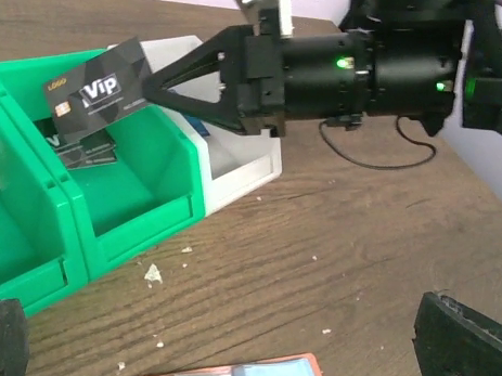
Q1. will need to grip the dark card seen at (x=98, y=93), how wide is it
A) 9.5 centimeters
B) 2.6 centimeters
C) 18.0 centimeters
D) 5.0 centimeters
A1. D

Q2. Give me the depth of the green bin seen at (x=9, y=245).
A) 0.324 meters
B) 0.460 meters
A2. A

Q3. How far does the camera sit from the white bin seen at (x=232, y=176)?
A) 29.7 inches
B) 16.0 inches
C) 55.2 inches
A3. B

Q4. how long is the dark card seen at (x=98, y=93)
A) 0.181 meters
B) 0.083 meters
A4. B

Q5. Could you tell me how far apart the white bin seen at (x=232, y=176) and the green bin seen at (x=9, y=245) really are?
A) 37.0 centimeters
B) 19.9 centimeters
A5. B

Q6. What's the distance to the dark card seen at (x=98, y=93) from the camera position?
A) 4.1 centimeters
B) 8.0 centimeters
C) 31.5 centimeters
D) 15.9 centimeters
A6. C

